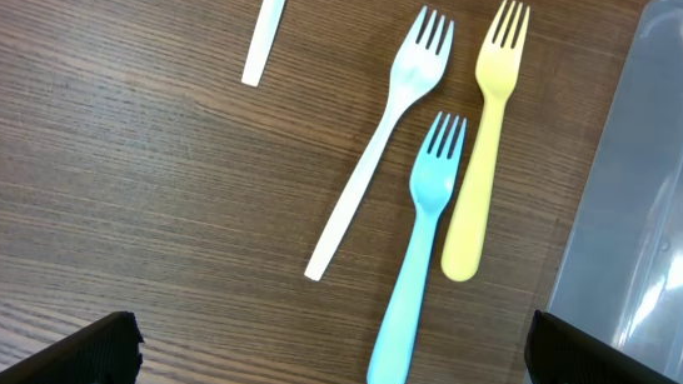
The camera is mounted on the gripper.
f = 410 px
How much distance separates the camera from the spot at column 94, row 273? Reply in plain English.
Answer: Measured from the camera, the spot at column 94, row 273 is 20.8 centimetres away.
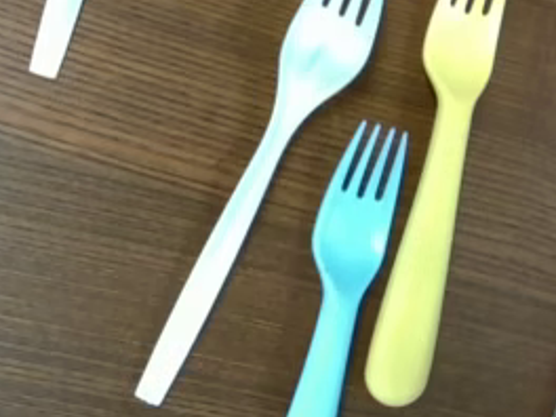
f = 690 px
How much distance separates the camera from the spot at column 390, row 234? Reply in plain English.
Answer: Measured from the camera, the spot at column 390, row 234 is 24.0 centimetres away.
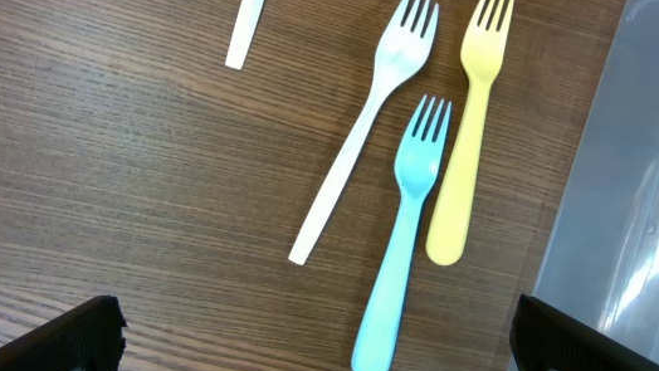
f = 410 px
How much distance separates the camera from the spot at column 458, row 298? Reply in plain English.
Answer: Measured from the camera, the spot at column 458, row 298 is 23.9 centimetres away.
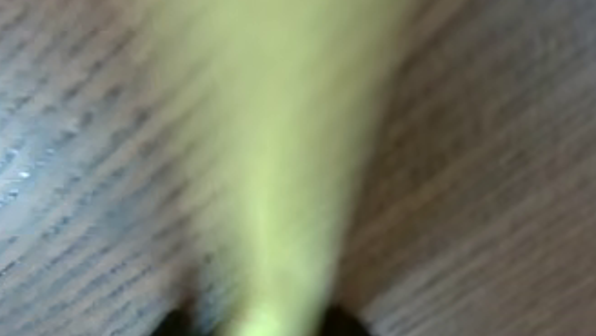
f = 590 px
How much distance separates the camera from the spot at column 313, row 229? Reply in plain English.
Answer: Measured from the camera, the spot at column 313, row 229 is 9.1 centimetres away.
